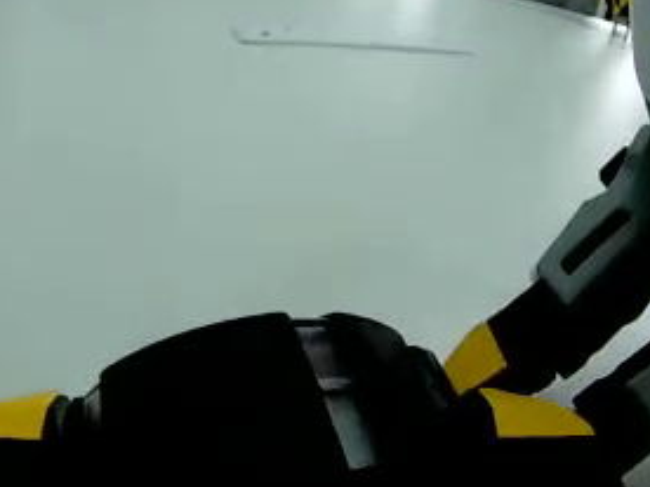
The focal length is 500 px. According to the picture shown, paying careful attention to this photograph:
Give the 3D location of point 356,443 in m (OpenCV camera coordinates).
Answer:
(0.006, 0.034, 0.079)

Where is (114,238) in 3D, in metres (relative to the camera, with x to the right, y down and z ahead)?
(-0.098, 0.000, 0.220)

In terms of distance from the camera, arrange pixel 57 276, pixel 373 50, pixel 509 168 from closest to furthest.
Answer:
pixel 57 276, pixel 509 168, pixel 373 50

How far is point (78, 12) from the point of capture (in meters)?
0.50

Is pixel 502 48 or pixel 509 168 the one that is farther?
pixel 502 48

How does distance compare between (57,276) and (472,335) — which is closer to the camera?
(472,335)

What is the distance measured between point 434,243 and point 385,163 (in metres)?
0.08

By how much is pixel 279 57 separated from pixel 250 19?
0.14 metres

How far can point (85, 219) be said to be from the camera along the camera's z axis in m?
0.23

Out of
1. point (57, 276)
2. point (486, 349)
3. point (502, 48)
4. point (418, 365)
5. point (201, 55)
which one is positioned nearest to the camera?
point (418, 365)

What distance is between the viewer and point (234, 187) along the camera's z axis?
0.27 meters

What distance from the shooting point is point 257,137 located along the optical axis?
320 millimetres

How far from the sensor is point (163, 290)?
0.20 metres

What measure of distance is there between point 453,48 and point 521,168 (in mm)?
319

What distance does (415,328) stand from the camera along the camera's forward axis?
0.704 feet

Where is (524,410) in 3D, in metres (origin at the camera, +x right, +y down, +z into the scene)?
(0.043, 0.037, 0.099)

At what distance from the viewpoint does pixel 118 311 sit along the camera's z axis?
0.19 metres

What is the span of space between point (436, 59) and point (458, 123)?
18.8 centimetres

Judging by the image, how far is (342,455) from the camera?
77mm

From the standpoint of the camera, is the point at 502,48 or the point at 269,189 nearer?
the point at 269,189

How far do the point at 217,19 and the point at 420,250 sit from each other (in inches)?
16.69

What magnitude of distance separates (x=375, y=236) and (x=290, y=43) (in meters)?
0.32

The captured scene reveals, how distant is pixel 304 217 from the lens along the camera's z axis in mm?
263
